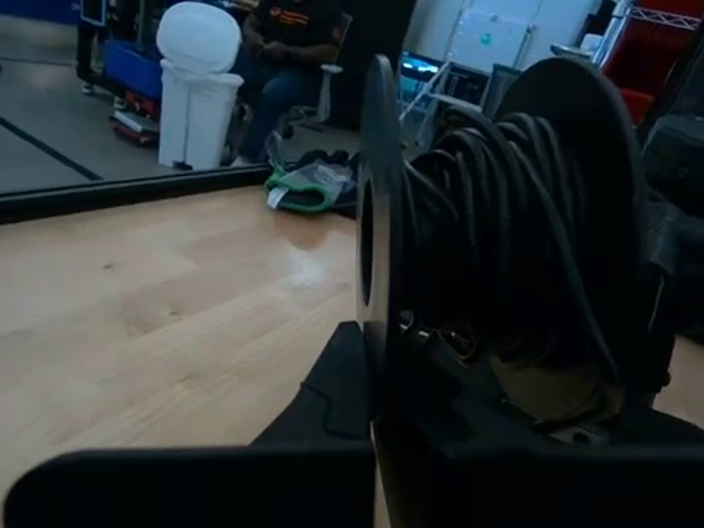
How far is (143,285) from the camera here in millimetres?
327

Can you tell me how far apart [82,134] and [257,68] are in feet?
3.943

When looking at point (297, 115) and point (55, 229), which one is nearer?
point (55, 229)

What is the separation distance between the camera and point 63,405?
0.726 feet

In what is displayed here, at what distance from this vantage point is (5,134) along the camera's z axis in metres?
2.596

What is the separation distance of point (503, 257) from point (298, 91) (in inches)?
118.83

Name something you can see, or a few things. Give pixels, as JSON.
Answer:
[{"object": "cord spool", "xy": [519, 251]}]

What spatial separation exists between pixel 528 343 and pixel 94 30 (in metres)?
4.133

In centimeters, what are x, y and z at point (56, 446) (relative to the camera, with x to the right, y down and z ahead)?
(-13.1, 8.1, 20.2)

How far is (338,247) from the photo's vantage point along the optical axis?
1.578 ft

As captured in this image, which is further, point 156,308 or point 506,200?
point 156,308

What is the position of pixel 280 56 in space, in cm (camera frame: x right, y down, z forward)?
(-41.8, -121.3, 276.1)

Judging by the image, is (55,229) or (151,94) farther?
(151,94)

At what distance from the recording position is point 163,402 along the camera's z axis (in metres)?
0.241

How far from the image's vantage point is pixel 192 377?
0.864 ft

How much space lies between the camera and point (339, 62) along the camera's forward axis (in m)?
3.198

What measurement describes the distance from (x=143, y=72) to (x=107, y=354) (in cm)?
317.9

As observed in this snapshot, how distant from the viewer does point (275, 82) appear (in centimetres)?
277.0
